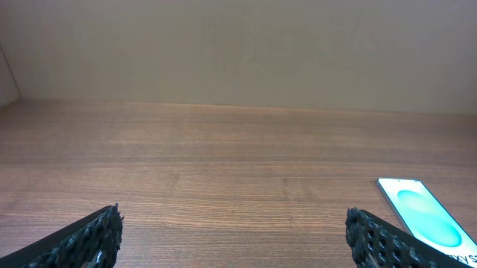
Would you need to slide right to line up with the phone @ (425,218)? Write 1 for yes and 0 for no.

1

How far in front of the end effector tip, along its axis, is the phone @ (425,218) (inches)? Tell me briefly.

Looking down the gripper's axis, the fingertips are behind the phone @ (425,218) by 6.4 inches.

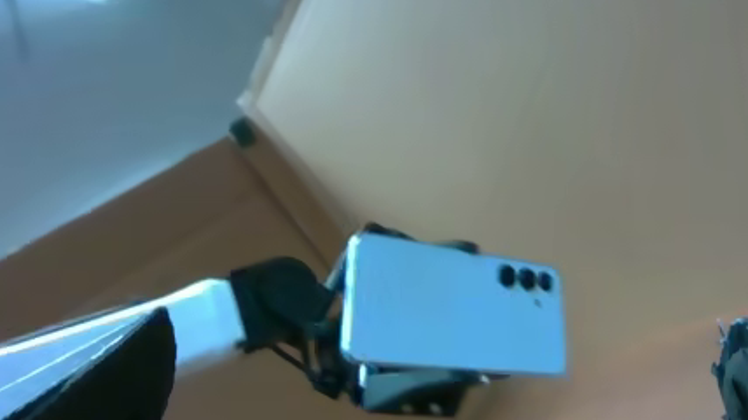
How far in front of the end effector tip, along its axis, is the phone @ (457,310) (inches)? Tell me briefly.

Looking down the gripper's axis, the fingertips are behind the phone @ (457,310) by 7.3 inches.

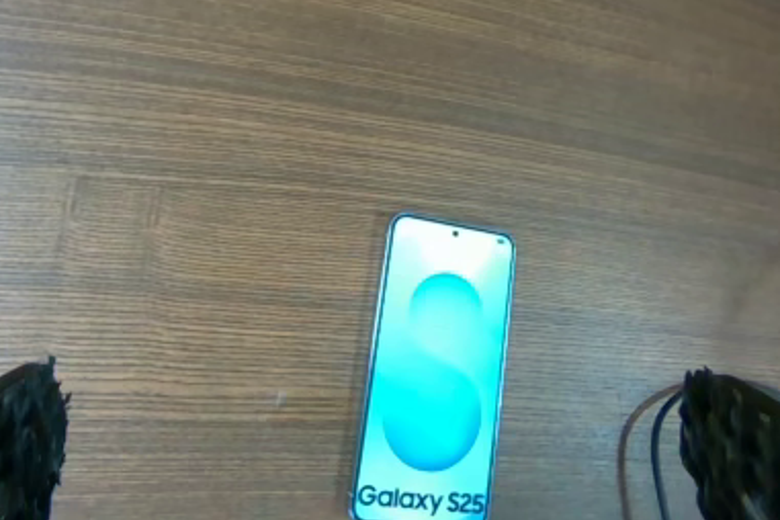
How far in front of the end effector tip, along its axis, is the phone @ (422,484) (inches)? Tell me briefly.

Looking down the gripper's axis, the fingertips are behind the phone @ (422,484) by 5.7 inches.

